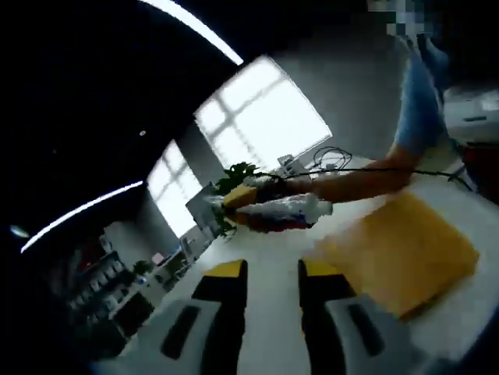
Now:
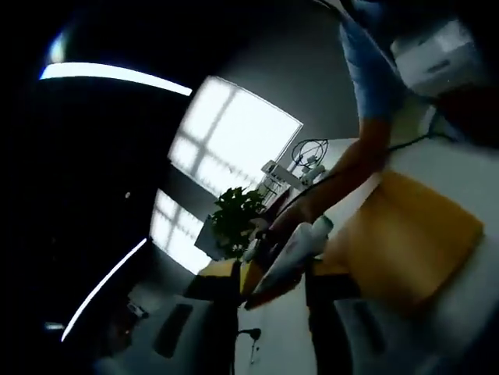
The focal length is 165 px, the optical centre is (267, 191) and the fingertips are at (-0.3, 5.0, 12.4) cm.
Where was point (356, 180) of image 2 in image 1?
[373, 189]
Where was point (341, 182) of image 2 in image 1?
[359, 181]
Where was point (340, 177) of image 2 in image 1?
[360, 175]
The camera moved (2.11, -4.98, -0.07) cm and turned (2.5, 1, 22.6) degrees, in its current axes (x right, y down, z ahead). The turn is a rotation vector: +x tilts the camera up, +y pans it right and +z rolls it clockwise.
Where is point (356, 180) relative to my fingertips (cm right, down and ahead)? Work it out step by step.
Same point in image 1: (373, 189)
Lens distortion: too large to triangulate
Depth by eye ≈ 29.5 cm
Right of the camera ≈ 18.0 cm
Down from the camera ≈ -2.2 cm
Offset = (right, down, depth) - fingertips = (18.0, -2.2, 29.5) - (-0.3, 5.0, 12.4) = (18.3, -7.2, 17.1) cm
Between the fingers? no
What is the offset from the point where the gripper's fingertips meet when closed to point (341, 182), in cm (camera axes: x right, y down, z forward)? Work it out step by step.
Same point in image 1: (359, 181)
Lens distortion: too large to triangulate
Depth by eye ≈ 29.4 cm
Right of the camera ≈ 14.2 cm
Down from the camera ≈ -1.8 cm
Offset = (right, down, depth) - fingertips = (14.2, -1.8, 29.4) - (-0.3, 5.0, 12.4) = (14.5, -6.8, 17.0) cm
Between the fingers? no
